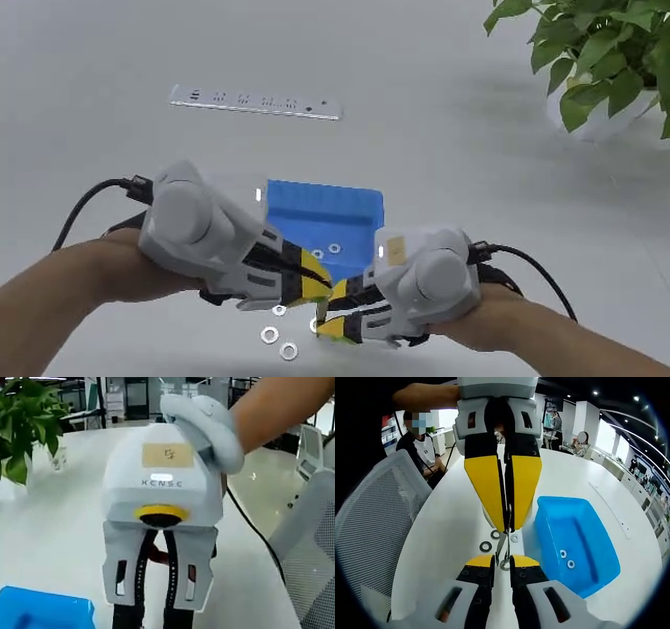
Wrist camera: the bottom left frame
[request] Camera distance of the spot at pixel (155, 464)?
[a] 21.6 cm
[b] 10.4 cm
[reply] [b]
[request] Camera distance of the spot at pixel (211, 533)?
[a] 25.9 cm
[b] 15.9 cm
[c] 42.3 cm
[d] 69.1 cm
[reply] [b]
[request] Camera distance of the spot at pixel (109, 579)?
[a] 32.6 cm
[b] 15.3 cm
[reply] [b]
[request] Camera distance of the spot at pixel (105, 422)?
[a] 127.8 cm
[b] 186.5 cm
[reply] [b]
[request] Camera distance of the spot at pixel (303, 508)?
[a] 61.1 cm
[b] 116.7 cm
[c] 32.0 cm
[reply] [c]
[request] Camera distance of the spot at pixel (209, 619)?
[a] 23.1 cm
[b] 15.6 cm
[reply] [a]
